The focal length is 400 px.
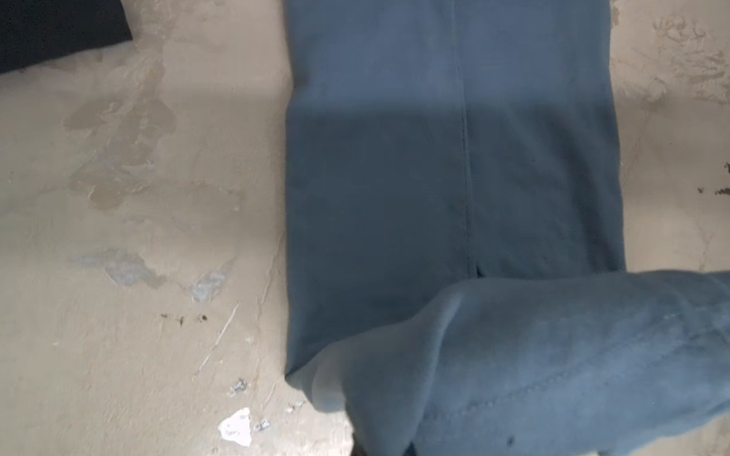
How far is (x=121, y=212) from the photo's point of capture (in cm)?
20.6

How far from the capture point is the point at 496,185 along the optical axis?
0.253 metres

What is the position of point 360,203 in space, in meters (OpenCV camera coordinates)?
(-0.002, -0.013, 0.228)

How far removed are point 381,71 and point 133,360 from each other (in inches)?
7.56

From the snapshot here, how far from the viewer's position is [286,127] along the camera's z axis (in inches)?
8.99

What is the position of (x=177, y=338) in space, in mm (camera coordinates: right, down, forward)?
(-94, 52, 210)

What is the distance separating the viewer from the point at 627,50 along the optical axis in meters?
0.287

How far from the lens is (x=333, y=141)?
0.224m

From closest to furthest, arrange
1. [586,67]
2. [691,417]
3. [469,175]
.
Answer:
[691,417], [469,175], [586,67]

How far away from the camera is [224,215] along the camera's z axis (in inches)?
8.58

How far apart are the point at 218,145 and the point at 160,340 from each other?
3.83 inches

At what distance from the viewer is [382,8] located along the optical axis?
0.233 meters

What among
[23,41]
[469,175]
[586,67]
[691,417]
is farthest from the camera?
[586,67]

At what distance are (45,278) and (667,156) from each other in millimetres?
394

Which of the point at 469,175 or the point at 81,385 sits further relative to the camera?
the point at 469,175

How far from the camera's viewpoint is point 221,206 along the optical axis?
0.714 ft

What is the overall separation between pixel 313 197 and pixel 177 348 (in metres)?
0.099

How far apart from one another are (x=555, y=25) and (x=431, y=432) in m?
0.275

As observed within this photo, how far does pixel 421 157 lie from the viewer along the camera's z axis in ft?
0.781

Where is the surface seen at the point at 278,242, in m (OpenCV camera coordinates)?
(-0.047, 0.007, 0.224)

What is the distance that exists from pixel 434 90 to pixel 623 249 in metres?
0.167

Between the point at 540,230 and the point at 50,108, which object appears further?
the point at 540,230

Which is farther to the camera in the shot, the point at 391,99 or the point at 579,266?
the point at 579,266
